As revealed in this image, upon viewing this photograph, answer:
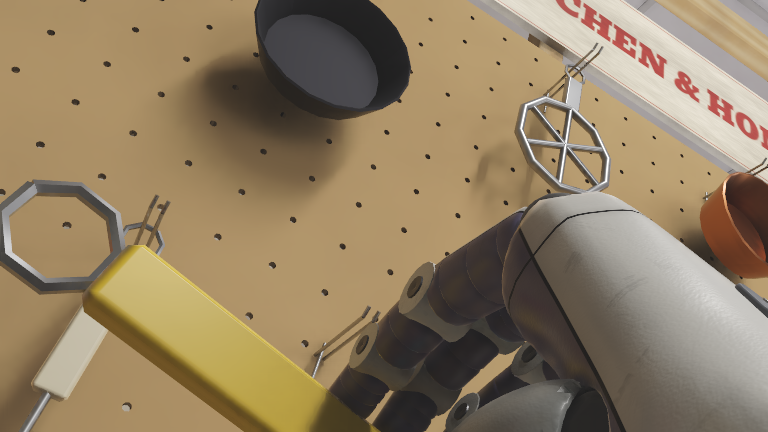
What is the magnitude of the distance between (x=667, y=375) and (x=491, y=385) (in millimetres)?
113

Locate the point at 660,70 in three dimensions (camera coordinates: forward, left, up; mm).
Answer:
(1010, -410, 216)

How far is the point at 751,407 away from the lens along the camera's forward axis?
0.075 metres

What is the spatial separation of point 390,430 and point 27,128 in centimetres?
44.8

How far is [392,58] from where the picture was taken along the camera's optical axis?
0.655 metres

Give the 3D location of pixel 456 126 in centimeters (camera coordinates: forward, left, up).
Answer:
(75.0, -8.0, 9.9)

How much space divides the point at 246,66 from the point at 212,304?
0.511 m

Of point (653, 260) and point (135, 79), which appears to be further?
point (135, 79)

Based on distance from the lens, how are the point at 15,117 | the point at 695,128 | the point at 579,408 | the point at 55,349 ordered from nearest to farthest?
1. the point at 579,408
2. the point at 55,349
3. the point at 15,117
4. the point at 695,128

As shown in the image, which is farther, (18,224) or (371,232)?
(371,232)

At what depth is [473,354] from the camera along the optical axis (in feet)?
0.621

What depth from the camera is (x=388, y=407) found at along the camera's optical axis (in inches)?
7.78

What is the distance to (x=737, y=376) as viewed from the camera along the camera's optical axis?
0.080m

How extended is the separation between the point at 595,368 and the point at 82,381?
1.438ft

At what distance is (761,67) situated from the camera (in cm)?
138.9

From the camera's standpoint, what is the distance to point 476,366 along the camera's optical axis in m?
0.192

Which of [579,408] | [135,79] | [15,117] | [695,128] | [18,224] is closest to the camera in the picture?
[579,408]

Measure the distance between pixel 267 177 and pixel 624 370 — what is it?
53.2cm

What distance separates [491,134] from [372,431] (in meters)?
0.616

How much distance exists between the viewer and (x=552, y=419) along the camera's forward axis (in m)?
0.095

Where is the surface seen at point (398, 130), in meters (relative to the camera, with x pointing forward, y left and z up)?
(0.706, -0.015, 0.089)

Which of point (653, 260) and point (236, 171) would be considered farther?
point (236, 171)

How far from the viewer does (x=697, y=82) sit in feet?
3.432
